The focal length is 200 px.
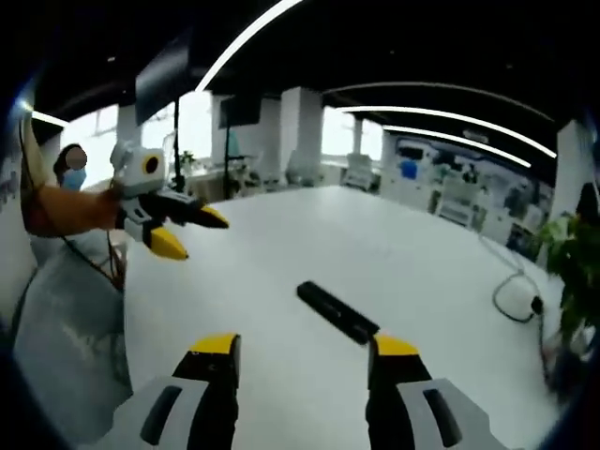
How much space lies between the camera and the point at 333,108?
3.893 m

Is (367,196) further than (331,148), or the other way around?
(331,148)

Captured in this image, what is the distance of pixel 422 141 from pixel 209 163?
429.6 cm

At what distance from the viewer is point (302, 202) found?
844mm

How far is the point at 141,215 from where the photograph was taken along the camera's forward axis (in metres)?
0.184

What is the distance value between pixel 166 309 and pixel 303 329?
226 mm

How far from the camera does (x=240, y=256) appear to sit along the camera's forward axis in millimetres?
427

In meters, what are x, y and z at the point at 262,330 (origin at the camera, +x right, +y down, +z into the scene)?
(-0.055, 0.126, 0.253)

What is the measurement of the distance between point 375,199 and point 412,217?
0.282 m

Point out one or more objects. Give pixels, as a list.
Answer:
- cable (516, 295)

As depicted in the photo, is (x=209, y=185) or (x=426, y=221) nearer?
(x=426, y=221)

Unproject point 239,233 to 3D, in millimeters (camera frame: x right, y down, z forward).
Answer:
(-172, -17, 534)

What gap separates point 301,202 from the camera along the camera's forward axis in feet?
2.805

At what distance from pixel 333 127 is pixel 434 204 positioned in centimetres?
303.6

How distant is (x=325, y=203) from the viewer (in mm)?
850

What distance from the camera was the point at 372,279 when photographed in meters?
0.370

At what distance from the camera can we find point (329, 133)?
4.061 meters

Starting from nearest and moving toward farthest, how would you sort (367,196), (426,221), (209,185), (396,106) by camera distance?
(426,221), (367,196), (209,185), (396,106)
